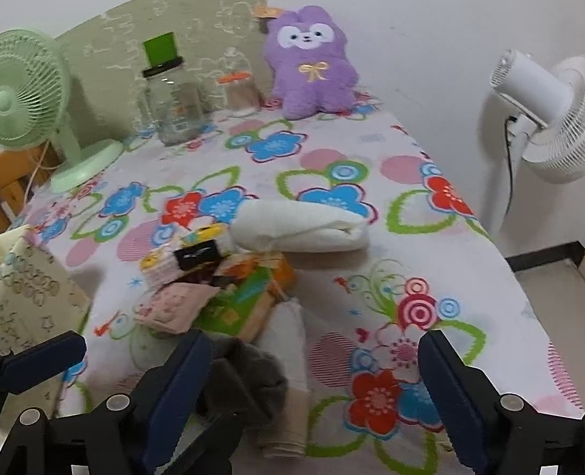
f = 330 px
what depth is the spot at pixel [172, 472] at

The camera is 3.1 in from the spot at pixel [172, 472].

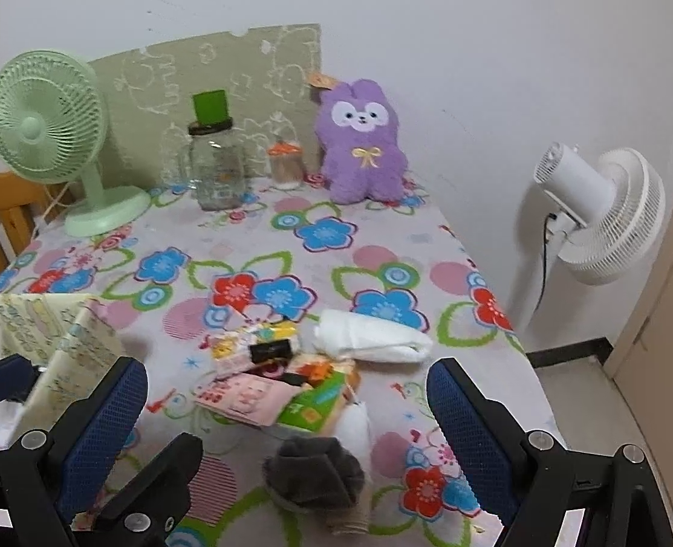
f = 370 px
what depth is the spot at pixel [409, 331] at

The camera is 10.5 in from the spot at pixel [409, 331].

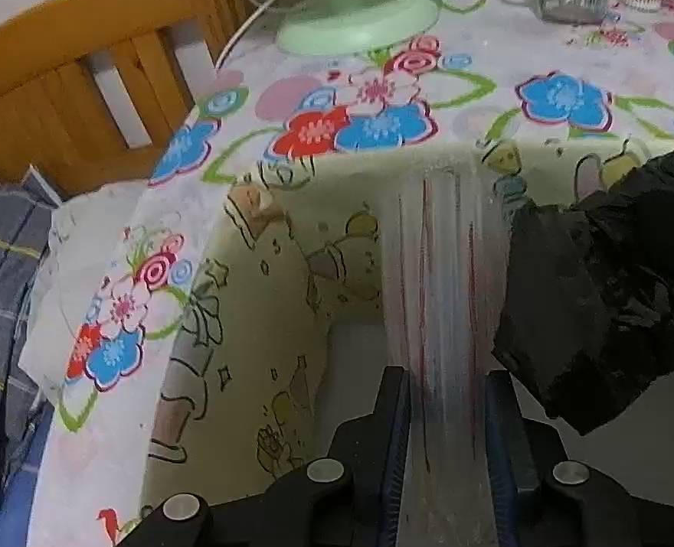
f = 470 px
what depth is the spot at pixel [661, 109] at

The camera is 10.9 in from the spot at pixel [661, 109].

